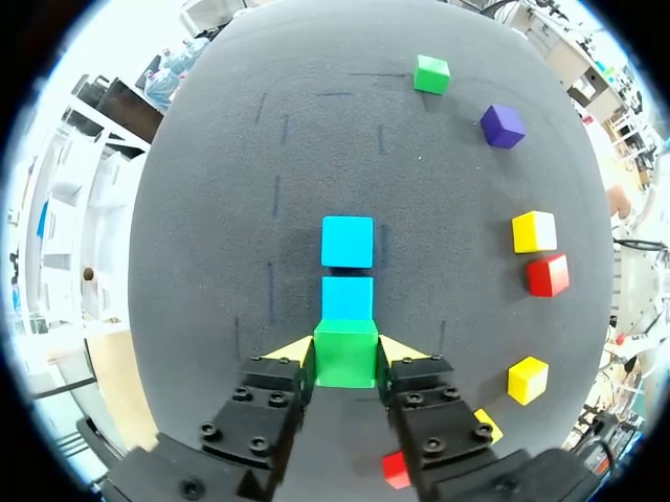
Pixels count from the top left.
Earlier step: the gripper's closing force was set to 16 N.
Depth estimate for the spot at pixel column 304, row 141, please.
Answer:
16.8 centimetres.
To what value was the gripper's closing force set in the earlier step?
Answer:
It was 16 N.
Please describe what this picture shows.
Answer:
A black gripper is seen from above over a dark tabletop with colourful blocks, in a cluttered room.
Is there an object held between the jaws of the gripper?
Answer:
Yes, the gripper is holding an object.
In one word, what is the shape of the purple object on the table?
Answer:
Cube
